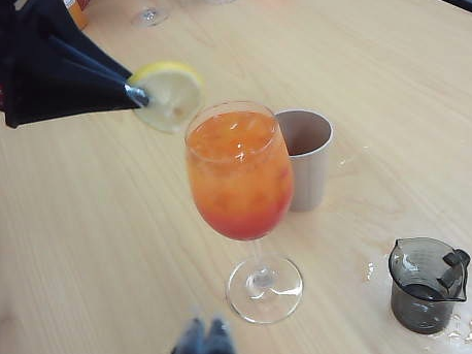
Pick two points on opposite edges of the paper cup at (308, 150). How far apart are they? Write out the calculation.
Real size ≈ 10.4 cm
Edge pixels: (302, 109), (317, 204)
Apparent size = √((317 - 302)² + (204 - 109)²) = 96 px
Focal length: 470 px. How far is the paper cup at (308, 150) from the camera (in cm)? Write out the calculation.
Distance = focal length · real size / apparent size = 470 · 10.4 / 96 = 50.9 cm
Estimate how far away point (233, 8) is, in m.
0.91
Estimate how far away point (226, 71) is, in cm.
74.5
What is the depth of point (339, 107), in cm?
63.9
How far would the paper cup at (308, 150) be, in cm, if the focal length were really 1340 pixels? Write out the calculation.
Distance = focal length · real size / apparent size = 1340 · 10.4 / 96 = 145.2 cm
